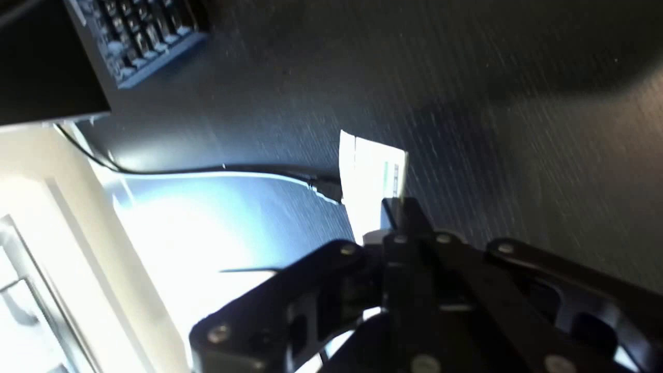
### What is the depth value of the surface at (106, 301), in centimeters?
68.8 cm

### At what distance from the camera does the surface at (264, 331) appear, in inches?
3.5 in

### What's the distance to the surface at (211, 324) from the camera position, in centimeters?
8.9 cm

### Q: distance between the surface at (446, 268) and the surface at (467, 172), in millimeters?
228 mm

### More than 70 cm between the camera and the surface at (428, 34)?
no

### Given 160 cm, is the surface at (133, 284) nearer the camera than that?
yes

